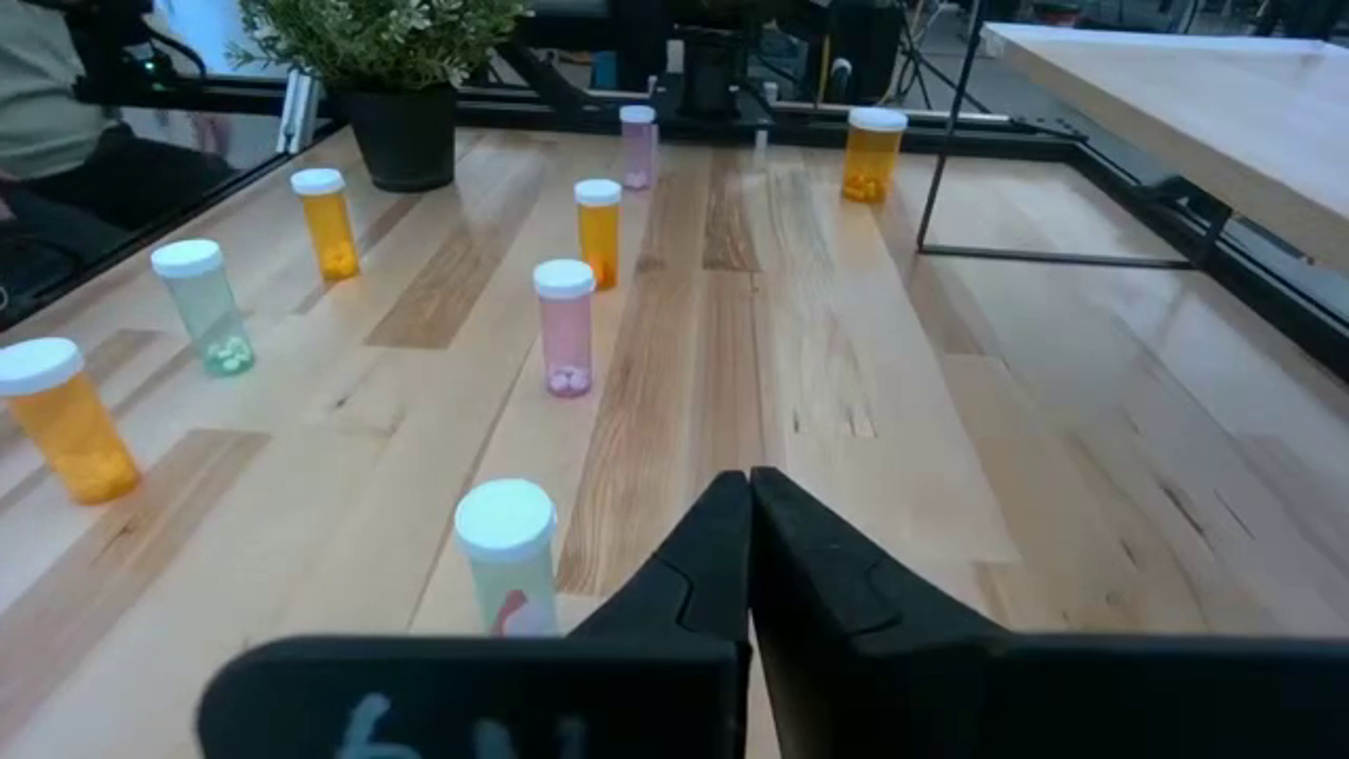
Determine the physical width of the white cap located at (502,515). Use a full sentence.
The real width of the white cap located at (502,515) is roughly 27 mm.

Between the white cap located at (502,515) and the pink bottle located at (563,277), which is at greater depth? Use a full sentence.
Between the white cap located at (502,515) and the pink bottle located at (563,277), the greater distance from the camera belongs to the pink bottle.

